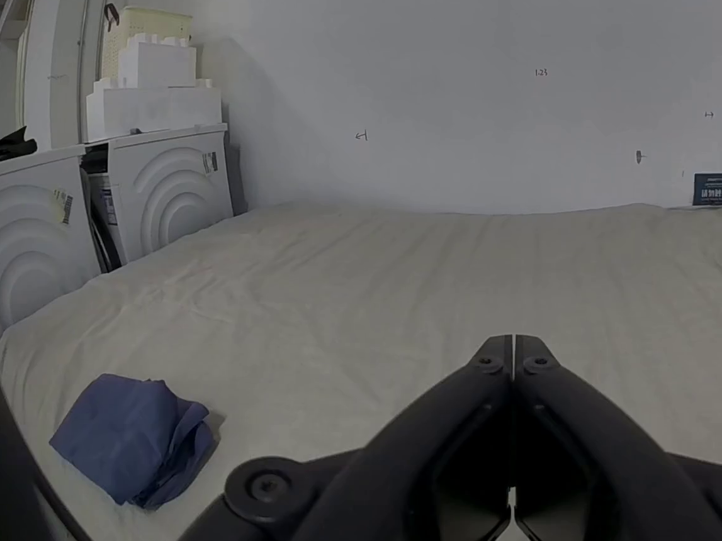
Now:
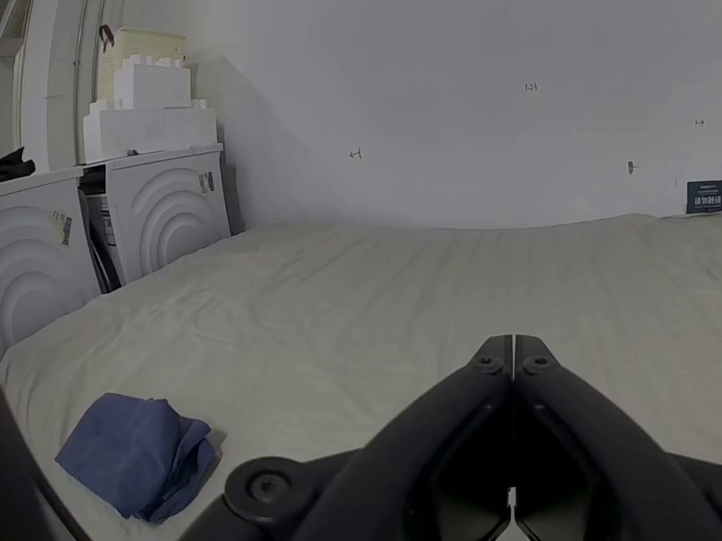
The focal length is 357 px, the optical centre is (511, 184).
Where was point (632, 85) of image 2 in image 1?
[643, 74]
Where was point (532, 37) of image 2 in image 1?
[543, 22]
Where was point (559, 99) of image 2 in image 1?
[570, 85]
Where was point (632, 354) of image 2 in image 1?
[641, 343]
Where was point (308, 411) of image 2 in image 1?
[310, 395]
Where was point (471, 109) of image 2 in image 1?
[480, 92]
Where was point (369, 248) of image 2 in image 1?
[373, 230]
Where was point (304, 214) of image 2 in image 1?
[308, 195]
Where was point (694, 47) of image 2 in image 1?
[706, 38]
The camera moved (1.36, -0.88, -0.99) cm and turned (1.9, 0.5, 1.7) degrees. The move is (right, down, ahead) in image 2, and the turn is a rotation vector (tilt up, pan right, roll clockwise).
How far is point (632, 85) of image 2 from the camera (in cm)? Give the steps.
Same point in image 1: (643, 74)
Lens distortion: too large to triangulate
Depth ~ 114.7 cm
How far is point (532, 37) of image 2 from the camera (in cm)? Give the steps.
Same point in image 1: (543, 22)
Lens distortion: too large to triangulate
Depth ~ 113.3 cm
